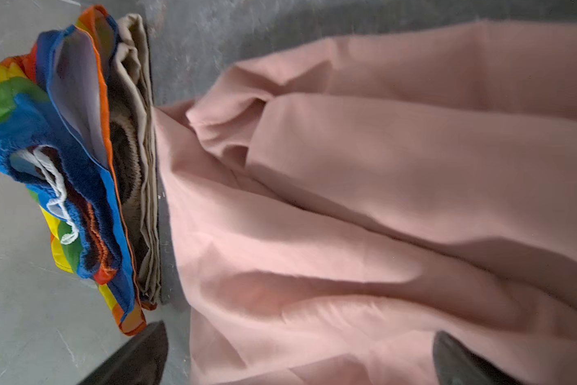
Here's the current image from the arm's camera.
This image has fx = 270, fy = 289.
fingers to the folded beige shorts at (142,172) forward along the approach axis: 20.9 cm
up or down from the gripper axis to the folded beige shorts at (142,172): down
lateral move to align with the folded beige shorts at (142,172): left 17.0 cm
